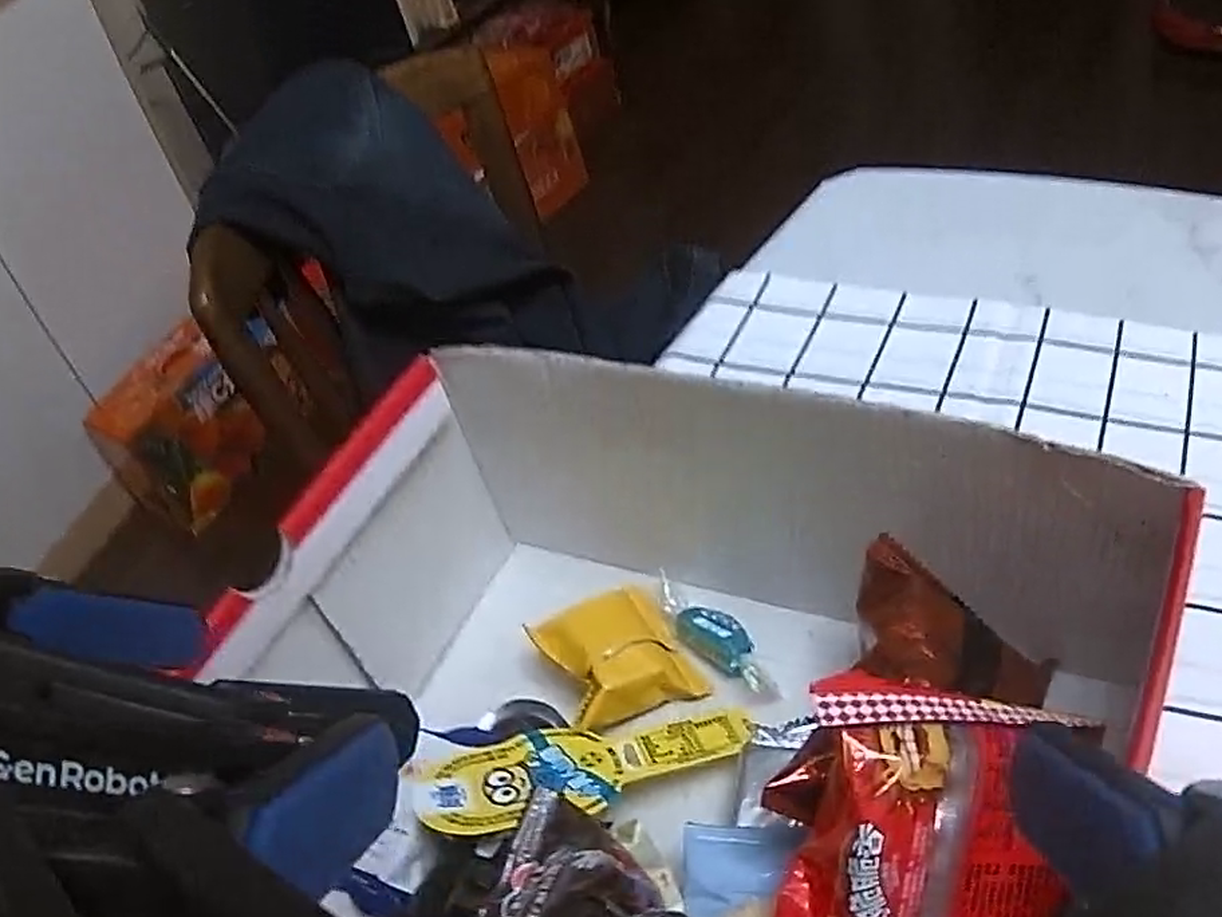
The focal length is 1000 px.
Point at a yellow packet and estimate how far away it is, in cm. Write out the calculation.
Pixel: (613, 640)
Edges: (587, 600), (646, 710)
Apparent size = sqrt((646 - 587)**2 + (710 - 600)**2) = 125 px
Real size ~ 4.7 cm
Distance = focal length * real size / apparent size = 1000 * 4.7 / 125 = 37.6 cm
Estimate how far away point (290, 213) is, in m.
0.737
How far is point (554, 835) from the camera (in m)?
0.258
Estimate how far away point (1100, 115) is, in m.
1.926
